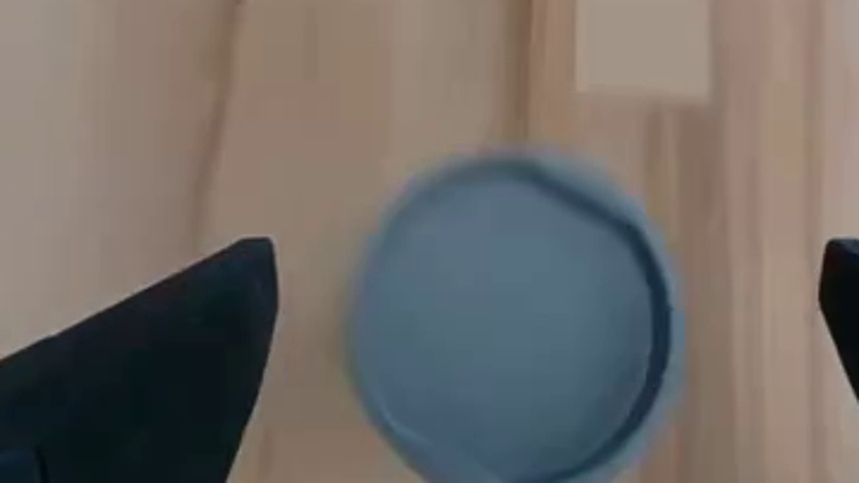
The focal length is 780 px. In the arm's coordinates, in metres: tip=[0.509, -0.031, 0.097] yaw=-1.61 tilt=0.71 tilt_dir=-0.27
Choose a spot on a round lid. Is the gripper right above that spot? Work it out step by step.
Round lid: pixel (515, 323)
Where the gripper would land: (497, 303)
Error right in the picture ≈ 0.004 m
Error up in the picture ≈ -0.004 m
Picture right, in the arm's axes = (cos(yaw), sin(yaw)) = (cos(-1.61), sin(-1.61)) = (-0.039, -0.999)
Picture up, in the arm's axes = (-sin(yaw), cos(yaw)) = (0.999, -0.039)
Move = error right * picture right + error up * picture up = 0.004 * (-0.039, -0.999) + (-0.004) * (0.999, -0.039) = (-0.004, -0.004) m
Target = tip + move = (0.509, -0.031) + (-0.004, -0.004) = (0.505, -0.035) m
Length of the move = sqrt((-0.004)^2 + (-0.004)^2) = 0.006 m
Lined up (within 0.02 m)? 0.006 < 0.02, so yes
